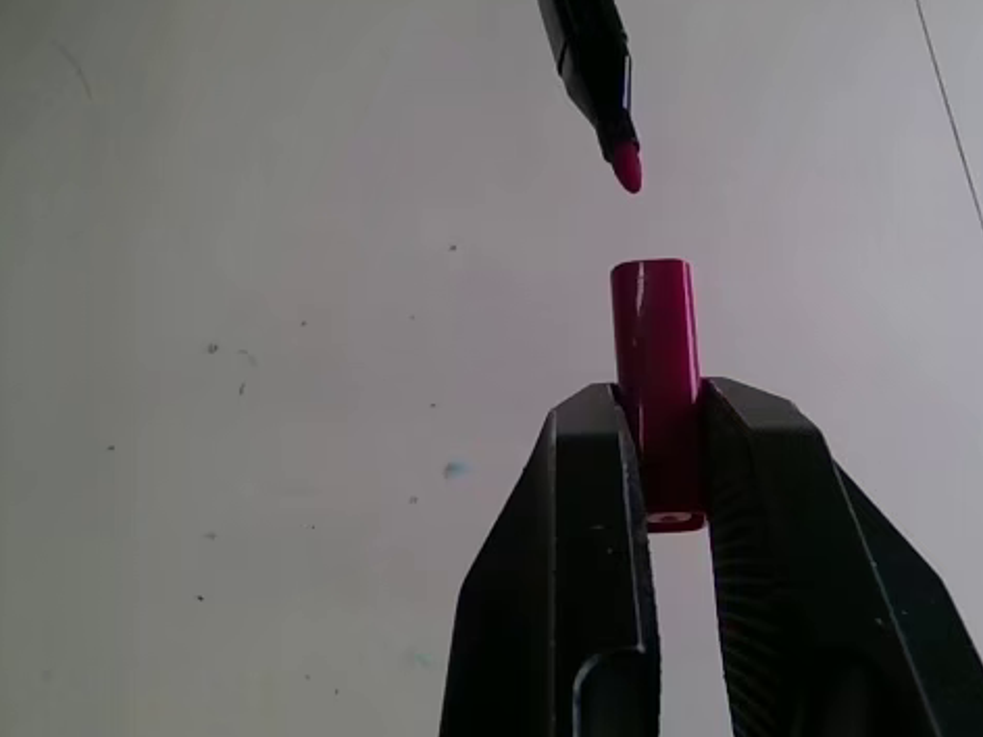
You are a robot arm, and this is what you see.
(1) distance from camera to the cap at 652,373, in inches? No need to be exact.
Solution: 4 inches
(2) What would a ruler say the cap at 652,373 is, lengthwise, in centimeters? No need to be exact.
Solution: 3 centimeters
